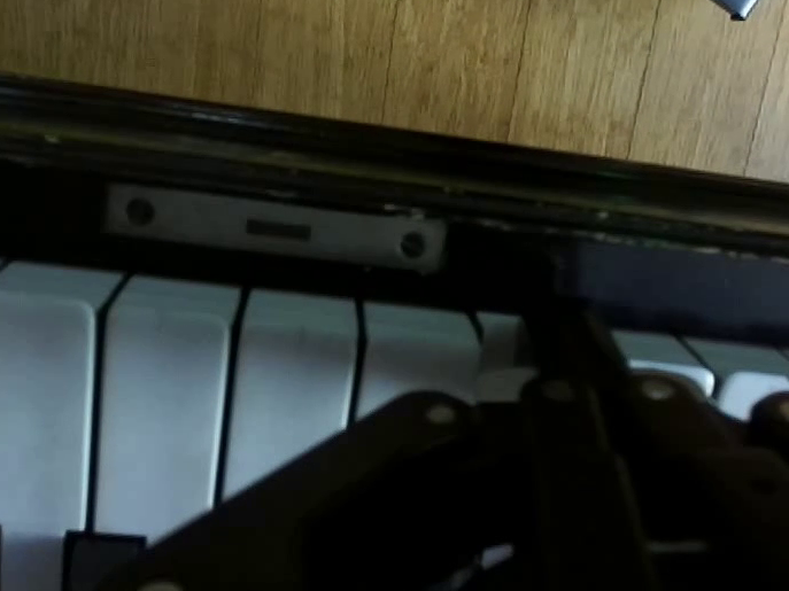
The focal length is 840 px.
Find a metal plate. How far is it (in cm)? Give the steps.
Location: (280, 230)
Opposite edges: (107, 208), (444, 247)
Apparent size = √((444 - 107)² + (247 - 208)²) = 339 px
True size ≈ 6.8 cm
Depth = focal length · true size / apparent size = 840 · 6.8 / 339 = 16.8 cm
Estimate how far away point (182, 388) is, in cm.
15.8
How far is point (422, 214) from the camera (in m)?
0.174
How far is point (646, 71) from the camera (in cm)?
88.2
